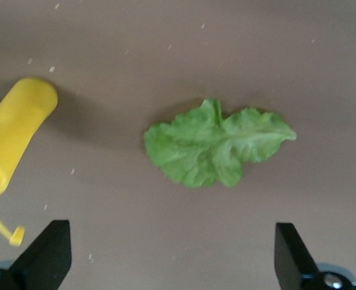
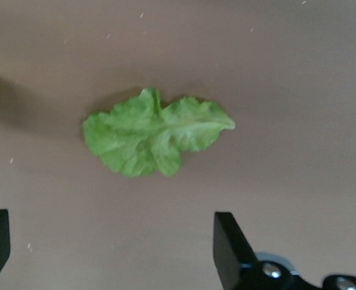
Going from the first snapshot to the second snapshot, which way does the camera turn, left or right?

Right

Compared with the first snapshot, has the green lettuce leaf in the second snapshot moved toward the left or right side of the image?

Left

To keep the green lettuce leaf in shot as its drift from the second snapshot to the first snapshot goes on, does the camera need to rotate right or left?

Right

